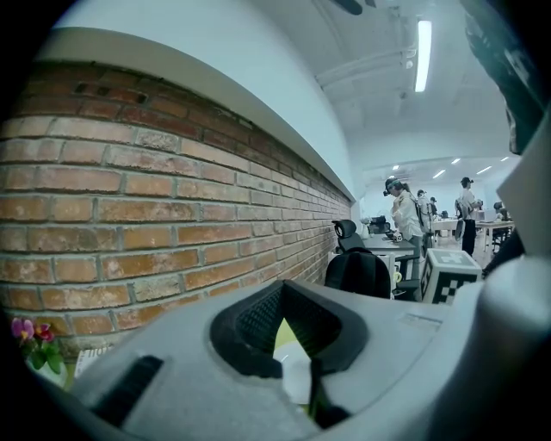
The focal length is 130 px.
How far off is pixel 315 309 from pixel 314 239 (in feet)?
2.766

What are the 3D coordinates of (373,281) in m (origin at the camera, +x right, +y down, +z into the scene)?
(0.385, 0.254, 0.430)

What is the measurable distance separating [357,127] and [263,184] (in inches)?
126.72

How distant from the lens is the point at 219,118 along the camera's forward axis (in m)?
0.353

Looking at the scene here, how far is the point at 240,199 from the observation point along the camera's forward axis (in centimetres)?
42.1

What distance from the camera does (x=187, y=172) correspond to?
0.943 feet

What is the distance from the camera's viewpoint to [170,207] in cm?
25.4

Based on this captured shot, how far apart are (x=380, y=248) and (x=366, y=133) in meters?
2.664

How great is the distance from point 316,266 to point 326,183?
813 millimetres

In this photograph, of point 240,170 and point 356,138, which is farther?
point 356,138

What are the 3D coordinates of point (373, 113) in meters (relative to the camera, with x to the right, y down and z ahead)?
(2.016, -2.253, 1.929)

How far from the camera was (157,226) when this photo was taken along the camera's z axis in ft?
0.755

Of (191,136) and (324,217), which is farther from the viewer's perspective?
(324,217)

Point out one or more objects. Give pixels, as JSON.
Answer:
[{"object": "plate", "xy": [296, 379]}]

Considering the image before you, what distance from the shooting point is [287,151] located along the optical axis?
0.683 metres

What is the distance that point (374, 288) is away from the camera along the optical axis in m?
0.424

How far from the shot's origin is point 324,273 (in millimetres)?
1004
